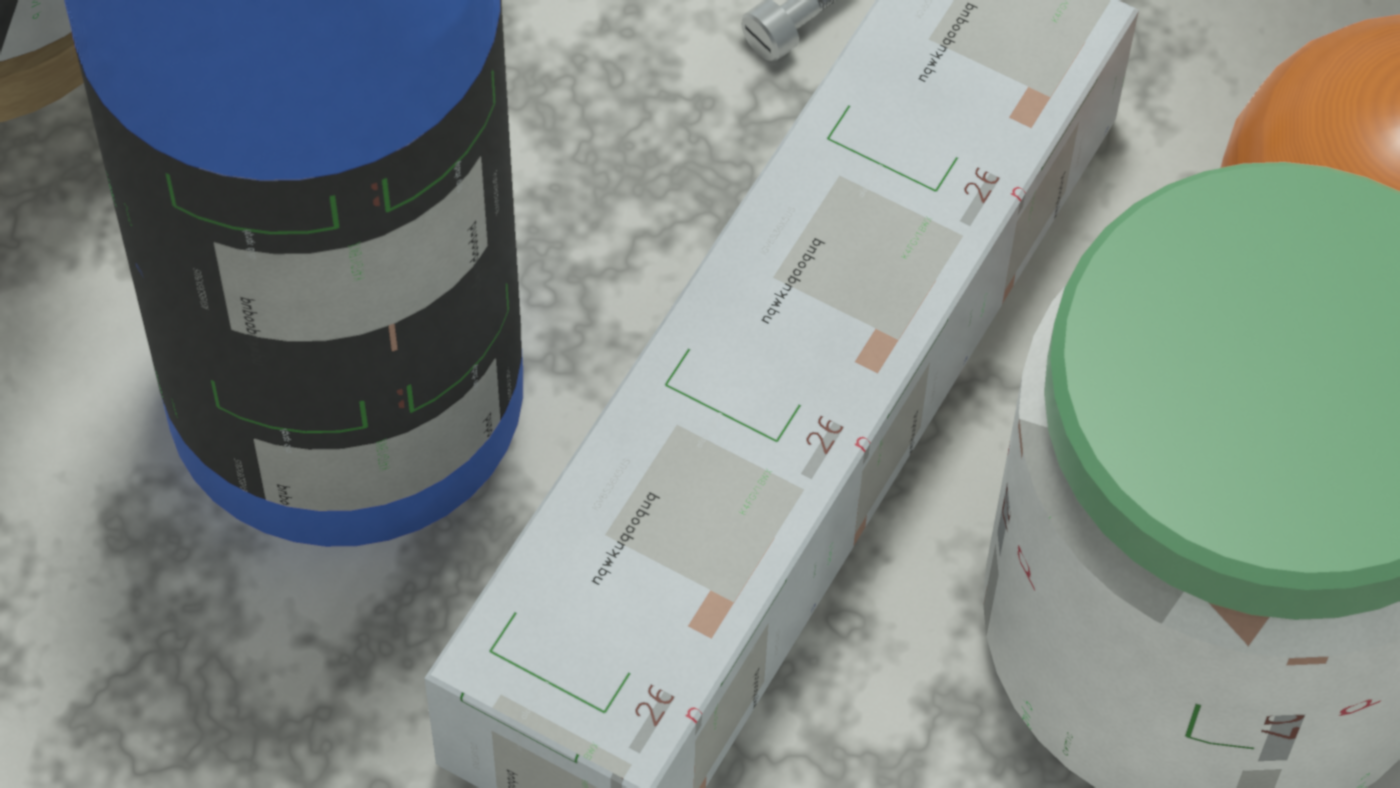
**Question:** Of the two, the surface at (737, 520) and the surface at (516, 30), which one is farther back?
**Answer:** surface at (516, 30)

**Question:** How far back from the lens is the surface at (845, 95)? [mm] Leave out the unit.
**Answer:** 670

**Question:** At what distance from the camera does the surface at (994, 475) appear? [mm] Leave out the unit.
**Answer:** 677

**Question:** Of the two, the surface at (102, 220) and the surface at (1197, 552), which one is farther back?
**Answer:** surface at (102, 220)

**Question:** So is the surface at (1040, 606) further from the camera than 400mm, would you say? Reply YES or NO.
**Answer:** YES

